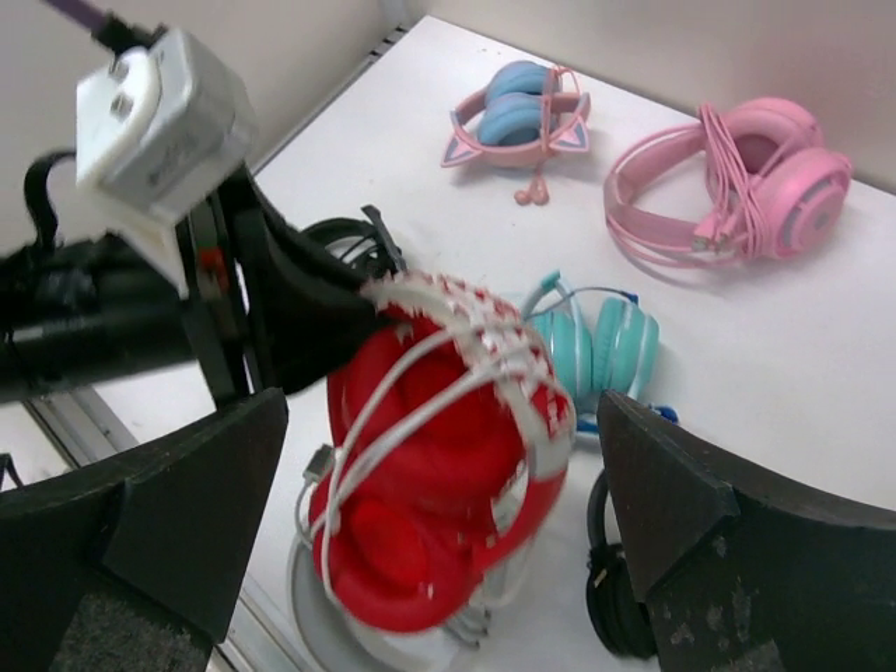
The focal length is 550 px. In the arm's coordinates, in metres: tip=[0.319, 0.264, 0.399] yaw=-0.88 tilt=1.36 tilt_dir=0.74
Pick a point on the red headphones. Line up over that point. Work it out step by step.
Red headphones: pixel (415, 545)
Spot straight below the gripper: (492, 479)
Error right in the image ~ -0.046 m
Error up in the image ~ -0.021 m
Image right, in the arm's axes = (cos(yaw), sin(yaw)) = (cos(-0.88), sin(-0.88)) = (0.637, -0.771)
Image up, in the arm's axes = (-sin(yaw), cos(yaw)) = (0.771, 0.637)
Move = error right * image right + error up * image up = -0.046 * (0.637, -0.771) + (-0.021) * (0.771, 0.637) = (-0.045, 0.022) m
Goal = tip + move = (0.319, 0.264) + (-0.045, 0.022) = (0.274, 0.286) m
Length of the move = sqrt((-0.045)**2 + 0.022**2) = 0.050 m
Lined up before the move (within 0.02 m)? 0.050 >= 0.02, so no
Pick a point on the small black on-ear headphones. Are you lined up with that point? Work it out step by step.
Small black on-ear headphones: pixel (620, 622)
Spot straight below the gripper: (492, 479)
Error right in the image ~ 0.056 m
Error up in the image ~ -0.054 m
Image right, in the arm's axes = (cos(yaw), sin(yaw)) = (cos(-0.88), sin(-0.88)) = (0.637, -0.771)
Image up, in the arm's axes = (-sin(yaw), cos(yaw)) = (0.771, 0.637)
Move = error right * image right + error up * image up = 0.056 * (0.637, -0.771) + (-0.054) * (0.771, 0.637) = (-0.006, -0.078) m
Goal = tip + move = (0.319, 0.264) + (-0.006, -0.078) = (0.313, 0.186) m
Length of the move = sqrt((-0.006)**2 + (-0.078)**2) = 0.078 m
Lined up (within 0.02 m)? 0.078 >= 0.02, so no
